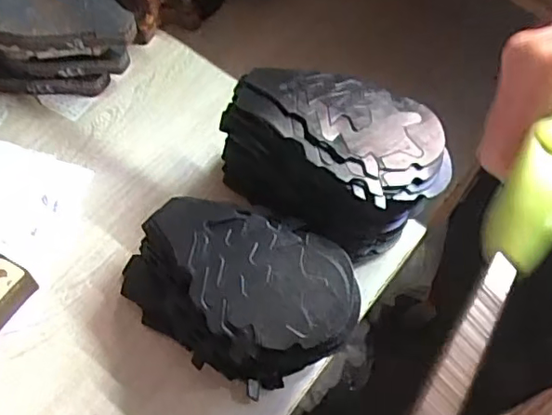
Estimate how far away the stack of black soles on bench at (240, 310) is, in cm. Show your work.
Endpoints: (144, 223), (348, 339)
Physical size ≈ 20.5 cm
Size in the image = sqrt((348 - 144)^2 + (339 - 223)^2) = 235 px
Focal length ≈ 580 px
Distance from the camera = focal length * physical size / size in the image = 580 * 20.5 / 235 = 50.6 cm
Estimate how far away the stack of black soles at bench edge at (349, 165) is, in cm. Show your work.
Endpoints: (236, 83), (434, 199)
Physical size ≈ 21.8 cm
Size in the image = sqrt((434 - 236)^2 + (199 - 83)^2) = 229 px
Distance from the camera = focal length * physical size / size in the image = 580 * 21.8 / 229 = 55.2 cm
